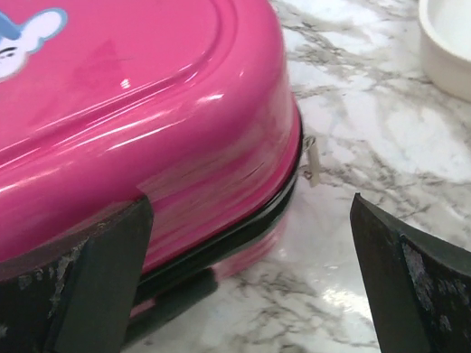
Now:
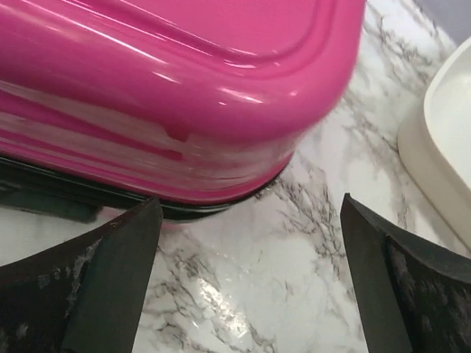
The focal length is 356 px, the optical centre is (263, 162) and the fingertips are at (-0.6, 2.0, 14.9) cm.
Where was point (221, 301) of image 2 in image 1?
[322, 305]
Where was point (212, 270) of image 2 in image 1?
[302, 280]
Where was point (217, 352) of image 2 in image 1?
out of view
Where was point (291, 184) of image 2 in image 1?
[338, 168]
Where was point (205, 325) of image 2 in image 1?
[319, 334]
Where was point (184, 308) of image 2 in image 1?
[292, 325]
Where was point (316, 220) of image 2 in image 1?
[380, 189]
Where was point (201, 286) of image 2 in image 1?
[298, 300]
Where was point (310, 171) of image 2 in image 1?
[351, 147]
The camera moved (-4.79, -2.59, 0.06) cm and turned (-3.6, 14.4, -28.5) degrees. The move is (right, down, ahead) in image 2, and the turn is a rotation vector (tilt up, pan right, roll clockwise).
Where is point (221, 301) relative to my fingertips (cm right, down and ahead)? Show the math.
Same point in image 1: (322, 305)
Lens distortion: small
With the camera's turn undone = (322, 305) rotated by (3.6, -14.4, 28.5) degrees = (166, 271)
Disparity in x = 166 - 221 = -55 px
Pixels from centre = 166 - 263 = -97 px
Depth = (focal length × move right - pixels from centre × move ahead) / disparity = (356 × (-4.79) - (-97) × 0.06) / (-55) = (-1705.24 - (-5.82)) / (-55) = -1699.42 / (-55) = 30.9 cm
Right of the camera = (x - centre x) × depth / focal length = (221 - 263) × 30.9 / 356 = -3.6 cm
Down from the camera = (y - centre y) × depth / focal length = (301 - 162) × 30.9 / 356 = 12.1 cm
From the fingertips = (right, down, depth) - fingertips = (-3.6, 12.1, 30.9) - (-0.6, 2.0, 14.9) = (-3.0, 10.1, 16.0) cm
Between the fingers? no
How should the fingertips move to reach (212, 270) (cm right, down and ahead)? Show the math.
Same point in image 1: (302, 280)
Lens distortion: small
With the camera's turn undone = (302, 280) rotated by (3.6, -14.4, 28.5) degrees = (160, 241)
Disparity in x = 160 - 212 = -52 px
Pixels from centre = 160 - 263 = -103 px
Depth = (focal length × move right - pixels from centre × move ahead) / disparity = (356 × (-4.79) - (-103) × 0.06) / (-52) = (-1705.24 - (-6.18)) / (-52) = -1699.06 / (-52) = 32.7 cm
Right of the camera = (x - centre x) × depth / focal length = (212 - 263) × 32.7 / 356 = -4.7 cm
Down from the camera = (y - centre y) × depth / focal length = (270 - 162) × 32.7 / 356 = 9.9 cm
From the fingertips = (right, down, depth) - fingertips = (-4.7, 9.9, 32.7) - (-0.6, 2.0, 14.9) = (-4.1, 7.9, 17.8) cm
Between the fingers? no
